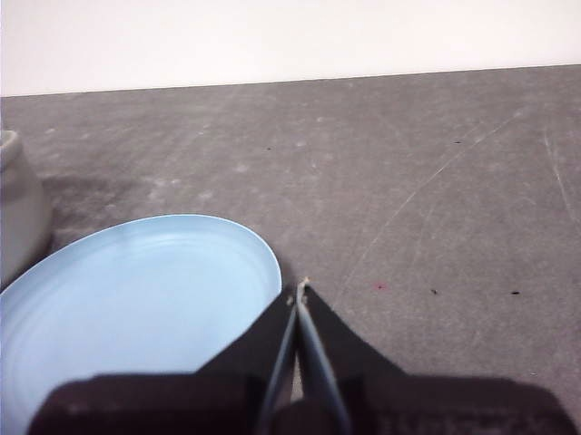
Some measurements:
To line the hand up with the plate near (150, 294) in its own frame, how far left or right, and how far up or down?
111 millimeters left / 95 millimeters down.
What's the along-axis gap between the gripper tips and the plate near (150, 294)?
152 millimeters.
